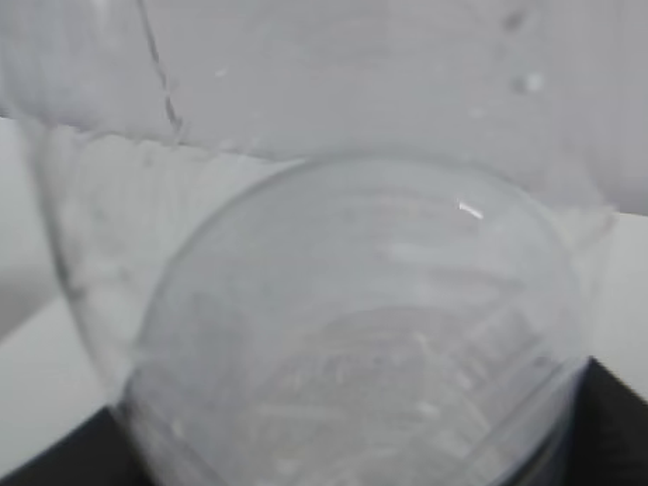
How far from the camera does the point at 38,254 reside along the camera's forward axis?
0.457 m

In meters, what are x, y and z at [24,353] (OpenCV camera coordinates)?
(-0.153, 0.056, 0.374)

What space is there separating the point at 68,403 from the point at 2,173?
12.48 inches

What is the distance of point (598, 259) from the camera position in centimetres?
34.0

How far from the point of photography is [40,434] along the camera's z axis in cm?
32.1

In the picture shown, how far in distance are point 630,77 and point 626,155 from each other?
0.044 m

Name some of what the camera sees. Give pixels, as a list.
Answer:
- bottle (346, 371)

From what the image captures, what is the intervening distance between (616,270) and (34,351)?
0.978 feet

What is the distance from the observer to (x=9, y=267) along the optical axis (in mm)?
451

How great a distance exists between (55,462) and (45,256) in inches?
15.72

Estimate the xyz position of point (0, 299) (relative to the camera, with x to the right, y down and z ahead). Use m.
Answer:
(-0.187, 0.033, 0.421)

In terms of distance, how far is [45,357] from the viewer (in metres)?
0.368

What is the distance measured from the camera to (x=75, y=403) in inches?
13.12

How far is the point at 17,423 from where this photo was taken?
33.0 cm

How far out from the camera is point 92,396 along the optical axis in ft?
1.098
